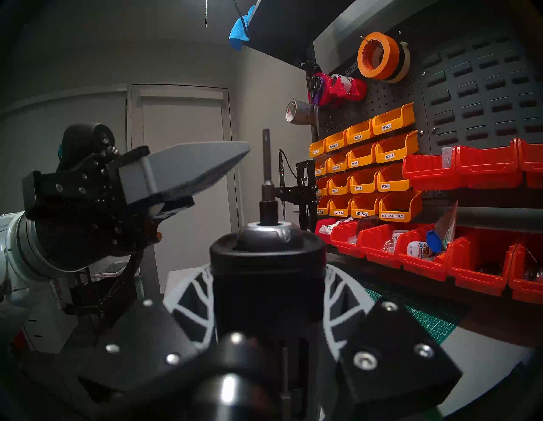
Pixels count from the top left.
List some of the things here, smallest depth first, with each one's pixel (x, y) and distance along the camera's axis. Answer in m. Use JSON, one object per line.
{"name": "red plastic bin", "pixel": [436, 269], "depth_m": 0.313}
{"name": "green cutting mat", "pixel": [439, 323], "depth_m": 0.314}
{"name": "red plastic bin", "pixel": [424, 172], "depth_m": 0.346}
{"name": "white plastic bottle", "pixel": [420, 249], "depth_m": 0.363}
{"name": "orange tape roll", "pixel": [367, 50], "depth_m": 0.474}
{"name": "red plastic bin", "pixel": [371, 242], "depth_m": 0.482}
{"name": "orange plastic bin", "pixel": [403, 206], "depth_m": 0.516}
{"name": "red plastic bin", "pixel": [340, 234], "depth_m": 0.575}
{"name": "orange plastic bin", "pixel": [364, 155], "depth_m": 0.614}
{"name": "red plastic bin", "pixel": [326, 237], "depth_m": 0.624}
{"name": "blue cloth", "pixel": [237, 35], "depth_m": 0.693}
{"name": "orange plastic bin", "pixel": [338, 184], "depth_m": 0.726}
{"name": "white door", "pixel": [162, 117], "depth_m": 2.059}

